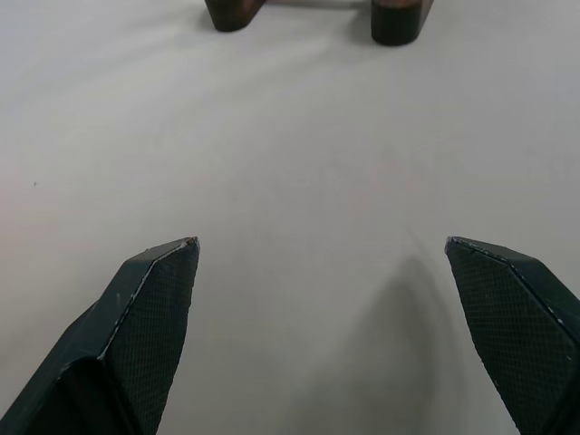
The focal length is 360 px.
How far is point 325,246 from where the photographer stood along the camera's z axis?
0.388ft

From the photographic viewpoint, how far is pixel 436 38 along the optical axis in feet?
0.544

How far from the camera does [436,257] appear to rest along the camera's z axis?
0.359 feet

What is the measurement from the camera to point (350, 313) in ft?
0.345

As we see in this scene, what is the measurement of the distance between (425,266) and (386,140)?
0.053 meters

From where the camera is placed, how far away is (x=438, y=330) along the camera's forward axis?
9.8cm

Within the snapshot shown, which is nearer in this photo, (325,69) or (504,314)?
(504,314)

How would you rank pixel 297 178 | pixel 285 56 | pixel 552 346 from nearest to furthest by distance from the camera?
pixel 552 346, pixel 297 178, pixel 285 56

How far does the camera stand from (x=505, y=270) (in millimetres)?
73

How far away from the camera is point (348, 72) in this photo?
0.164 metres

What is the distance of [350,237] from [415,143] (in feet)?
0.154

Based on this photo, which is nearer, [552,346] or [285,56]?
[552,346]

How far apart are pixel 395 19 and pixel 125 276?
15.5cm

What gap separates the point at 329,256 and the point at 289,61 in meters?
0.110

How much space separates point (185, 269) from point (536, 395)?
78 millimetres

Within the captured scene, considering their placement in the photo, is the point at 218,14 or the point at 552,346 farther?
the point at 218,14

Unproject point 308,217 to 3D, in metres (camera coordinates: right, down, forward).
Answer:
(0.006, 0.000, 0.125)

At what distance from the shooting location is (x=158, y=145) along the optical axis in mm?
159

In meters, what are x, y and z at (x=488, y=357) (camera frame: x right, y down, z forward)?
(0.044, 0.031, 0.079)

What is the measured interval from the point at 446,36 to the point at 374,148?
0.077m

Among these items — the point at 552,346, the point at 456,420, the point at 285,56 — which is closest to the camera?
the point at 552,346

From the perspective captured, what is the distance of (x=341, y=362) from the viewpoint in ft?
0.320

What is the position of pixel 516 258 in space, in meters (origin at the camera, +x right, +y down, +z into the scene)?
(0.047, 0.008, 0.073)
